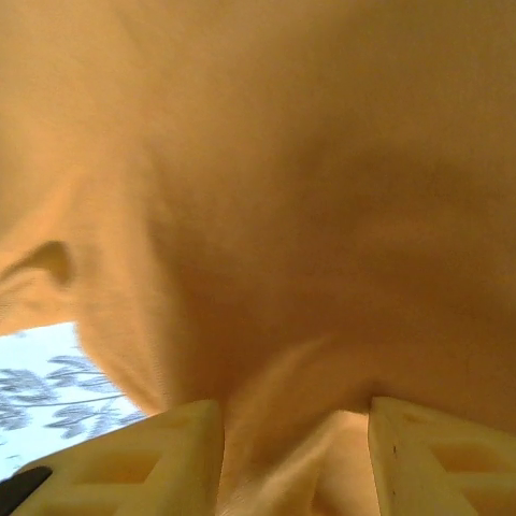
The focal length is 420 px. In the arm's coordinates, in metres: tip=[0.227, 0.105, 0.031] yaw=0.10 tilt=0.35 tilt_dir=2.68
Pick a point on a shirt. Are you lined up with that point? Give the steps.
Shirt: pixel (288, 376)
Where the gripper would land: (312, 384)
Error right in the picture ≈ -0.006 m
Error up in the picture ≈ 0.001 m
Picture right, in the arm's axes = (cos(yaw), sin(yaw)) = (cos(0.10), sin(0.10)) = (0.995, 0.100)
Picture up, in the arm's axes = (-sin(yaw), cos(yaw)) = (-0.100, 0.995)
Move = error right · picture right + error up · picture up = -0.006 · (0.995, 0.100) + 0.001 · (-0.100, 0.995) = (-0.006, 0.000) m
Goal = tip + move = (0.227, 0.105) + (-0.006, 0.000) = (0.221, 0.105) m
Distance to move = √((-0.006)² + 0.000²) = 0.006 m
Lined up (within 0.02 m)? 0.006 < 0.02, so yes
